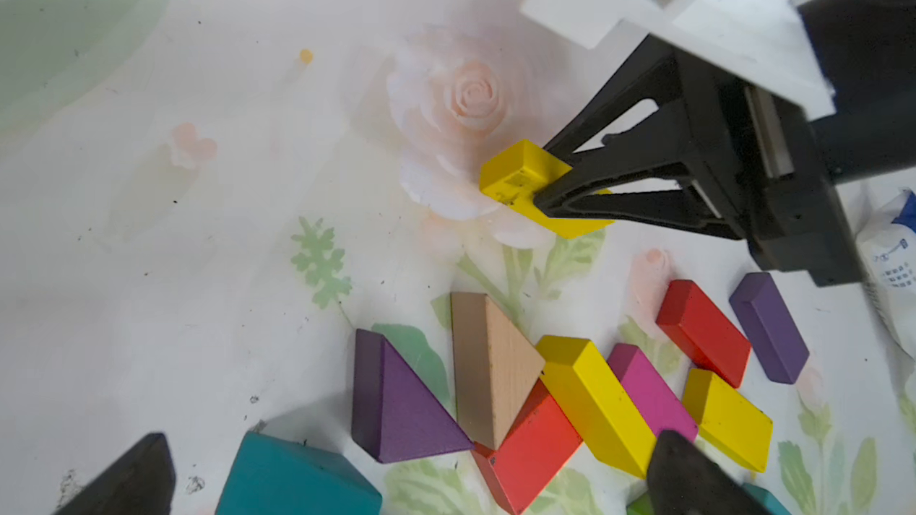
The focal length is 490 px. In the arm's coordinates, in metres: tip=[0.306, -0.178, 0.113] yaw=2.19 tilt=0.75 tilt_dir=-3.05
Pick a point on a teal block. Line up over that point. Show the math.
Teal block: pixel (299, 503)
Where the gripper would land: (300, 367)
Offset right in the picture ~ -0.003 m
Offset up in the picture ~ -0.037 m
Picture right, in the arm's axes = (cos(yaw), sin(yaw)) = (cos(2.19), sin(2.19)) = (-0.580, 0.814)
Picture up, in the arm's axes = (-sin(yaw), cos(yaw)) = (-0.814, -0.580)
Move = offset right * picture right + offset up * picture up = -0.003 * (-0.580, 0.814) + (-0.037) * (-0.814, -0.580) = (0.032, 0.019) m
Target = tip + move = (0.306, -0.178) + (0.032, 0.019) = (0.338, -0.159) m
Distance to move = sqrt(0.032**2 + 0.019**2) = 0.037 m
Lined up already (within 0.02 m)? 0.037 >= 0.02, so no
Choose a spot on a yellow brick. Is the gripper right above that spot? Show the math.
Yellow brick: pixel (584, 386)
Where the gripper would land: (300, 367)
Offset right in the picture ~ 0.111 m
Offset up in the picture ~ -0.009 m
Picture right, in the arm's axes = (cos(yaw), sin(yaw)) = (cos(2.19), sin(2.19)) = (-0.580, 0.814)
Picture up, in the arm's axes = (-sin(yaw), cos(yaw)) = (-0.814, -0.580)
Move = offset right * picture right + offset up * picture up = 0.111 * (-0.580, 0.814) + (-0.009) * (-0.814, -0.580) = (-0.057, 0.096) m
Target = tip + move = (0.306, -0.178) + (-0.057, 0.096) = (0.249, -0.082) m
Distance to move = sqrt((-0.057)**2 + 0.096**2) = 0.112 m
Lined up (within 0.02 m)? 0.112 >= 0.02, so no
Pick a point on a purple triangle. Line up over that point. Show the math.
Purple triangle: pixel (400, 422)
Where the gripper would land: (300, 367)
Offset right in the picture ~ 0.031 m
Offset up in the picture ~ -0.016 m
Picture right, in the arm's axes = (cos(yaw), sin(yaw)) = (cos(2.19), sin(2.19)) = (-0.580, 0.814)
Picture up, in the arm's axes = (-sin(yaw), cos(yaw)) = (-0.814, -0.580)
Move = offset right * picture right + offset up * picture up = 0.031 * (-0.580, 0.814) + (-0.016) * (-0.814, -0.580) = (-0.005, 0.035) m
Target = tip + move = (0.306, -0.178) + (-0.005, 0.035) = (0.301, -0.143) m
Distance to move = sqrt((-0.005)**2 + 0.035**2) = 0.035 m
Lined up already (within 0.02 m)? 0.035 >= 0.02, so no
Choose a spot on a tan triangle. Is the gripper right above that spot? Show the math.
Tan triangle: pixel (497, 359)
Where the gripper would land: (300, 367)
Offset right in the picture ~ 0.075 m
Offset up in the picture ~ 0.002 m
Picture right, in the arm's axes = (cos(yaw), sin(yaw)) = (cos(2.19), sin(2.19)) = (-0.580, 0.814)
Picture up, in the arm's axes = (-sin(yaw), cos(yaw)) = (-0.814, -0.580)
Move = offset right * picture right + offset up * picture up = 0.075 * (-0.580, 0.814) + 0.002 * (-0.814, -0.580) = (-0.045, 0.060) m
Target = tip + move = (0.306, -0.178) + (-0.045, 0.060) = (0.261, -0.118) m
Distance to move = sqrt((-0.045)**2 + 0.060**2) = 0.075 m
Lined up (within 0.02 m)? 0.075 >= 0.02, so no
